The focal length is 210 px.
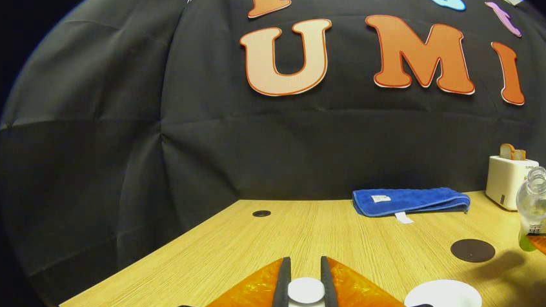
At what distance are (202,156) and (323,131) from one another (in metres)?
0.435

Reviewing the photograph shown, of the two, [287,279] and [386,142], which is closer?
[287,279]

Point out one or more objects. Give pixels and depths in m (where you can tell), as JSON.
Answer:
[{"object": "coaster", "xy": [472, 250]}, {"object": "table", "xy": [212, 252], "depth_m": 0.378}]

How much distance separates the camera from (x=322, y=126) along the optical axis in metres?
0.635

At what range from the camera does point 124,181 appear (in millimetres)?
520

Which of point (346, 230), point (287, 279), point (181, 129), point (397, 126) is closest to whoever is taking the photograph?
point (287, 279)

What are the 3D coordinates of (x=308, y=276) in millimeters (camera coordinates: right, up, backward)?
(52, -227, -278)

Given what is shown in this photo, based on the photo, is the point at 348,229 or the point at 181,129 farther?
the point at 181,129

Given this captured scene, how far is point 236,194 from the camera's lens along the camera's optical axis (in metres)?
0.778

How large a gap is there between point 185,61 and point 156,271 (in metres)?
0.763

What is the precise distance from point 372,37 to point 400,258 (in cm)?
70.9

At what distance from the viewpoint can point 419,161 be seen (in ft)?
1.833

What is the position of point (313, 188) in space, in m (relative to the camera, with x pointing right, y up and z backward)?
(0.140, -0.137, -0.691)

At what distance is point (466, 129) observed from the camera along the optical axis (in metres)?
0.464

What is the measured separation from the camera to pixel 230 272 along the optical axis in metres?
0.301

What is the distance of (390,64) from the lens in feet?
1.705

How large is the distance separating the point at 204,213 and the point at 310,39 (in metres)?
0.821

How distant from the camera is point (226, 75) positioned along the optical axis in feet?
2.294
